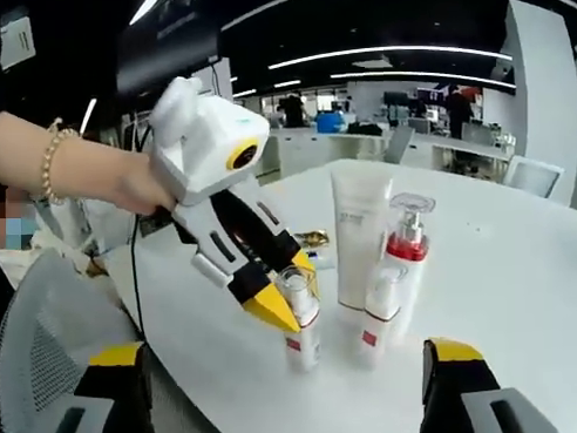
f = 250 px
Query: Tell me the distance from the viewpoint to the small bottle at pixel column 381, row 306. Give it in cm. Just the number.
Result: 18.3
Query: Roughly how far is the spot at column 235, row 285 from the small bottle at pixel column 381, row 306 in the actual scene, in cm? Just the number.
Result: 11.8
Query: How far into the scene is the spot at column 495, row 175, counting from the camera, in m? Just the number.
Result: 2.385
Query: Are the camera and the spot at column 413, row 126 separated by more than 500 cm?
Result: No
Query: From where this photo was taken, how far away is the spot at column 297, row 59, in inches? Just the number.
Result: 178.6
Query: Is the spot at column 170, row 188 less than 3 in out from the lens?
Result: No
